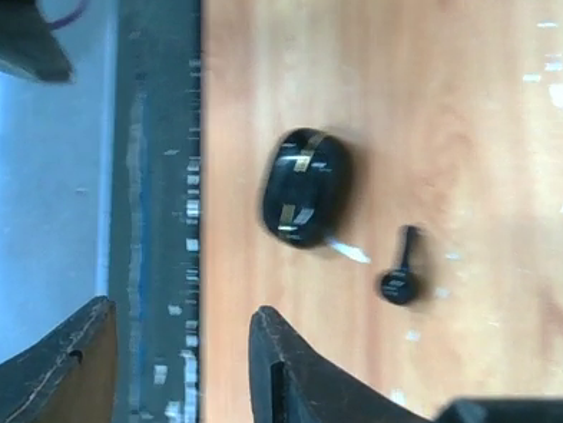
[request] is the camera less than 18 cm away from the spot at pixel (366, 167)
[reply] no
[request] what is distance of the spot at pixel (520, 55) to the camera
Answer in centimeters.
[reply] I'd estimate 23.1 cm.
[request] Depth of the spot at pixel (460, 374) from the viewer? Answer in centimeters.
[reply] 22.9 cm.
[request] Report the depth value at the spot at pixel (9, 222). Answer in centimeters.
[reply] The spot at pixel (9, 222) sits about 66.1 cm away.
[request] Find the real distance, not the image one, between the spot at pixel (520, 55) and the spot at pixel (281, 261). Answer in centimeters.
[reply] 14.1 cm
[request] Need the closer of the spot at pixel (533, 298) and the spot at pixel (281, 261) to the camera.
[reply] The spot at pixel (533, 298) is closer to the camera.
